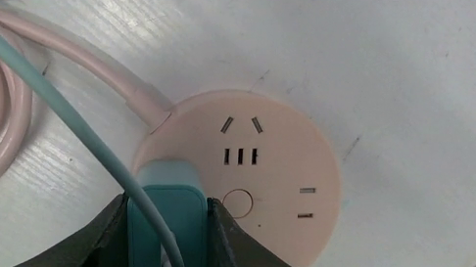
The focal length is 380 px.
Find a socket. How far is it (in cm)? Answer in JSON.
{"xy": [262, 159], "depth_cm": 17.7}
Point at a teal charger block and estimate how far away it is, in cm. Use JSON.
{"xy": [171, 184], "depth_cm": 12.8}
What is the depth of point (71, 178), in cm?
18.7
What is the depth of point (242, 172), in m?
0.18
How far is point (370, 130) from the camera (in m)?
0.20
